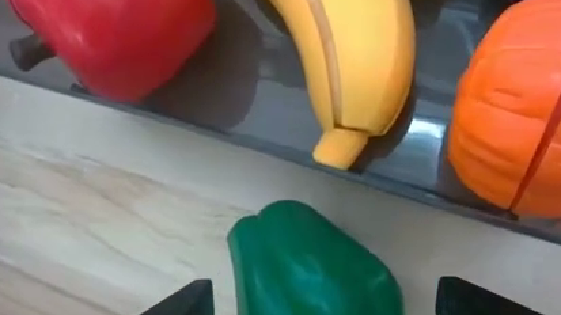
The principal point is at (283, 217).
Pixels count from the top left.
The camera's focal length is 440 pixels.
Question: Could you work out the 3D offset from the gripper's fingertips to the banana? Three numbers please, in m, along the camera axes: x right, y down, z forward.
Answer: [0.005, -0.072, 0.004]

Question: Give me the position of the dark green pepper, taking the gripper's closed fingertip point as the reference, in m along the camera axes (x right, y down, z forward).
Answer: [-0.002, 0.000, -0.005]

